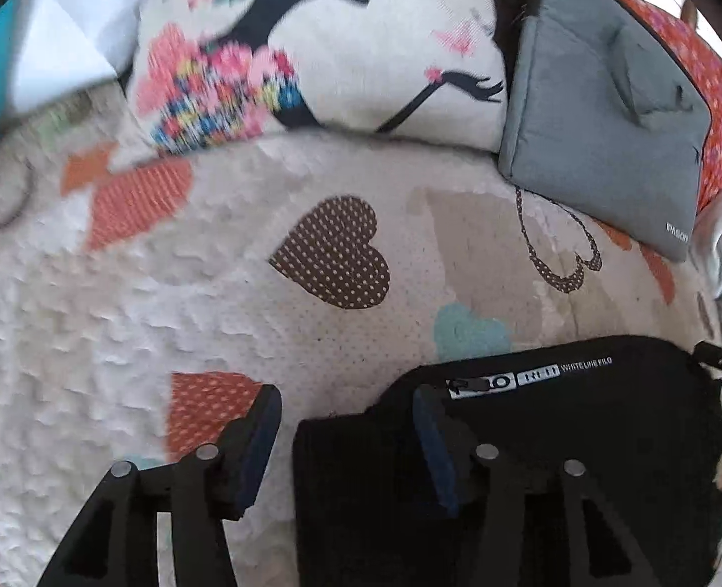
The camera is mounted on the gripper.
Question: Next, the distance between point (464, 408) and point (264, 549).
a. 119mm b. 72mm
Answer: a.

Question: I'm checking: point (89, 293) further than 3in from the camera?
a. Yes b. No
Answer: a.

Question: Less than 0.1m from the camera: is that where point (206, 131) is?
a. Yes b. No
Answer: b.

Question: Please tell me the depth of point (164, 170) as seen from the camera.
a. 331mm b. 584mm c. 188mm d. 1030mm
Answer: c.

